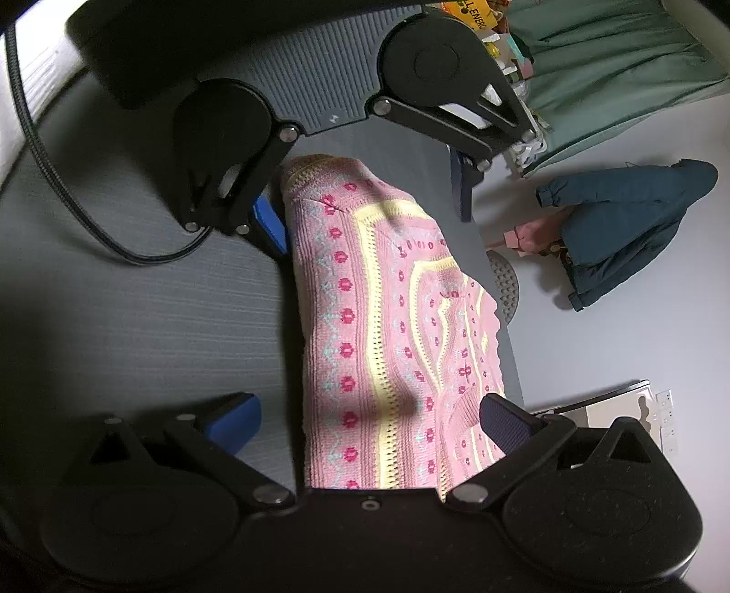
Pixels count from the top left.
**Work out whether pixel x=600, y=357 or pixel x=626, y=184 is the more distant one. Tell me briefly.**
Looks like pixel x=600, y=357.

**Need the closer of pixel x=538, y=392 and pixel x=180, y=320 to the camera. Answer in a sentence.**
Pixel x=180, y=320 is the nearer one.

**Pixel x=550, y=212 or pixel x=210, y=350: which one is farther away from the camera? Answer in a sentence.**
Pixel x=550, y=212 is the farther one.

**What's the camera depth reading for pixel x=556, y=310? Answer in a sentence.**
It's 4.9 feet away.

